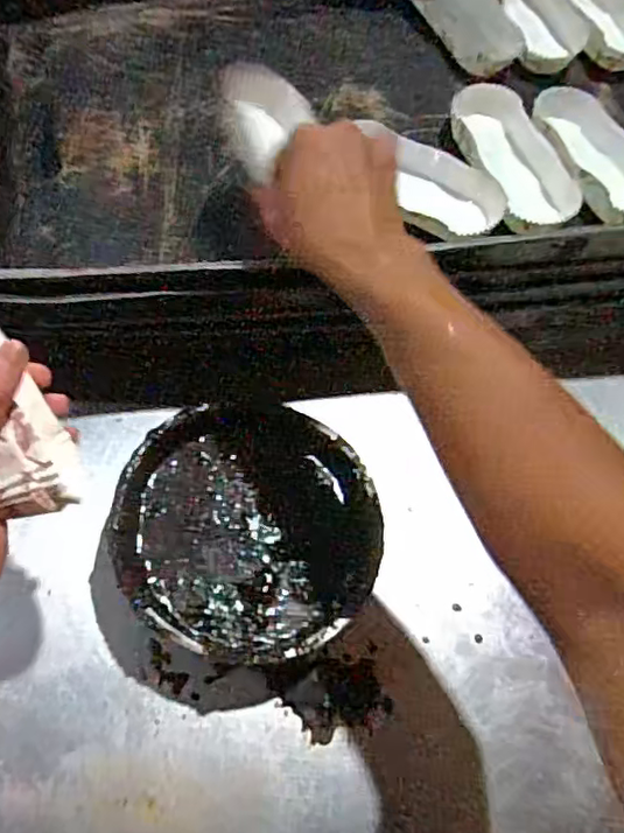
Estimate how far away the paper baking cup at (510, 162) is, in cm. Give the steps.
Opposite edges: (464, 87), (560, 225)
Physical size ≈ 14.2 cm
Apparent size = √((560 − 464)² + (225 − 87)²) = 168 px
Focal length ≈ 690 px
Depth = focal length × physical size / apparent size = 690 × 14.2 / 168 = 58.3 cm
